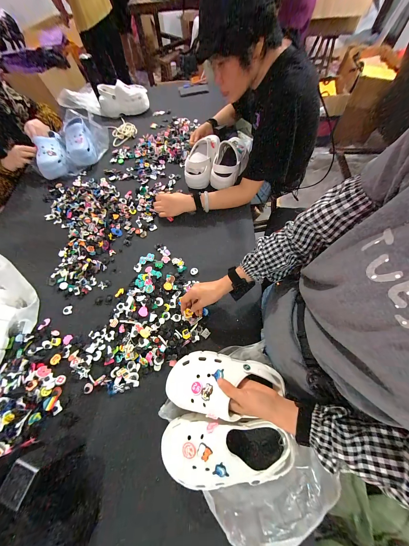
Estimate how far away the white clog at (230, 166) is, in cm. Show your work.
Opposite edges: (238, 137), (217, 190)
True span ≈ 22.2 cm
Apparent span = √((238 − 217)² + (190 − 137)²) = 57 px
Focal length ≈ 190 px
Distance = focal length × true span ÷ apparent span = 190 × 22.2 ÷ 57 = 74.0 cm
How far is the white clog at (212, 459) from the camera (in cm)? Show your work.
Opposite edges: (160, 448), (293, 462)
True span ≈ 25.8 cm
Apparent span = √((293 − 160)² + (462 − 448)²) = 134 px
Distance = focal length × true span ÷ apparent span = 190 × 25.8 ÷ 134 = 36.6 cm
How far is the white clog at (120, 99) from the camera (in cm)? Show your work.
Opposite edges: (98, 99), (149, 99)
True span ≈ 26.2 cm
Apparent span = 149 − 98 = 51 px
Distance = focal length × true span ÷ apparent span = 190 × 26.2 ÷ 51 = 97.6 cm
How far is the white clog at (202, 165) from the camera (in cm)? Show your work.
Opposite edges: (209, 135), (194, 190)
True span ≈ 22.3 cm
Apparent span = √((209 − 194)² + (190 − 135)²) = 57 px
Distance = focal length × true span ÷ apparent span = 190 × 22.3 ÷ 57 = 74.3 cm
